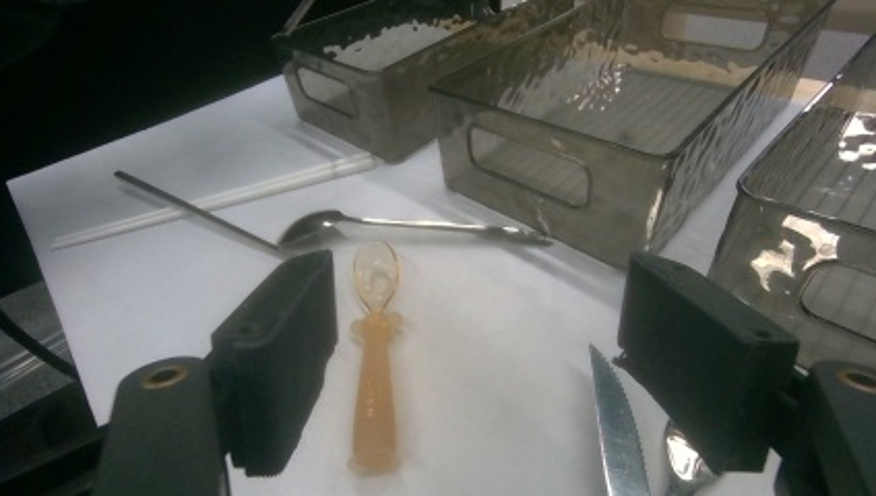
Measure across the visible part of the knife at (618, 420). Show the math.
Real size: about 1.4 cm
Opposite edges: (598, 424), (633, 418)
Size in the image = sqrt((633 - 598)^2 + (424 - 418)^2) = 36 px
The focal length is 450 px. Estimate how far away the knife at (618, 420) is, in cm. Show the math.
Distance from the camera = focal length * real size / size in the image = 450 * 1.4 / 36 = 17.5 cm
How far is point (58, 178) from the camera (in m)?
0.41
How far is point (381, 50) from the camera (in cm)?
47.8
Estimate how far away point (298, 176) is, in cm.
36.6
